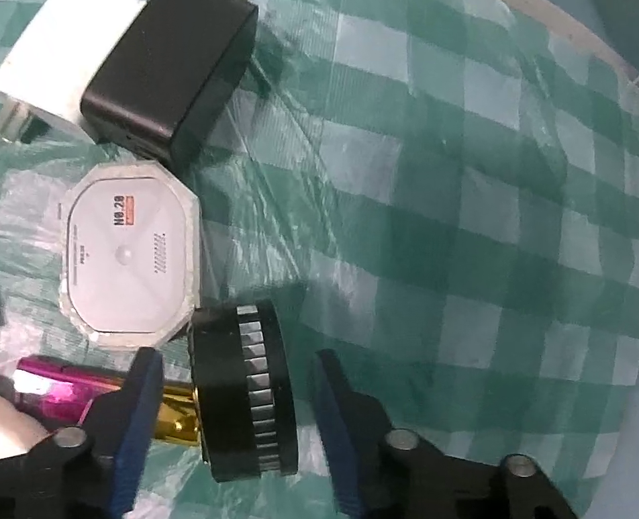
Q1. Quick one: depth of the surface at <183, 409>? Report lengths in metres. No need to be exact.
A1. approx. 0.14 metres

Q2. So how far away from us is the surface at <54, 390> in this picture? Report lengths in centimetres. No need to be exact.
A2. approx. 13 centimetres

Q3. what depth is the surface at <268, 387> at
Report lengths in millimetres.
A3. approx. 105 millimetres

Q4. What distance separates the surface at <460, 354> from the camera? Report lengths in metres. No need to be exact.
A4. approx. 0.18 metres

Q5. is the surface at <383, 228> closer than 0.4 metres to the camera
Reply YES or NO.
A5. YES

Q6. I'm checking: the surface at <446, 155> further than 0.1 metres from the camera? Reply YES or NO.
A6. YES

